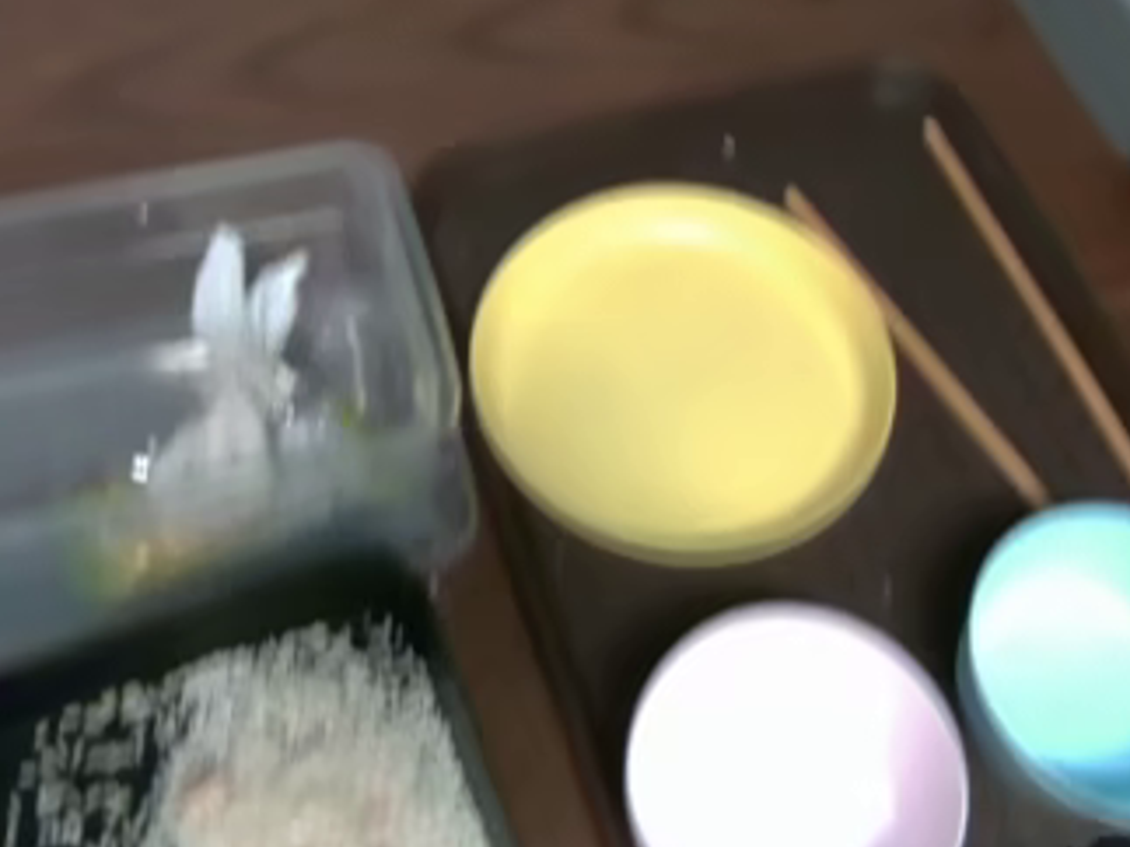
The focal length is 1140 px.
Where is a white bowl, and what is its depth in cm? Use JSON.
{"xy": [795, 743], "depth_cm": 43.3}
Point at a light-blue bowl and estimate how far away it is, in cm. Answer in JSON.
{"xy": [1121, 691], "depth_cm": 45.6}
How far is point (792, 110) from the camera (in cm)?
57.6
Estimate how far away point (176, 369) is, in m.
0.49
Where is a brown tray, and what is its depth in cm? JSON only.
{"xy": [820, 134], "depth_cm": 57.5}
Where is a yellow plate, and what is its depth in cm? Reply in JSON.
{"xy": [680, 327], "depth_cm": 51.9}
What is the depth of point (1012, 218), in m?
0.56
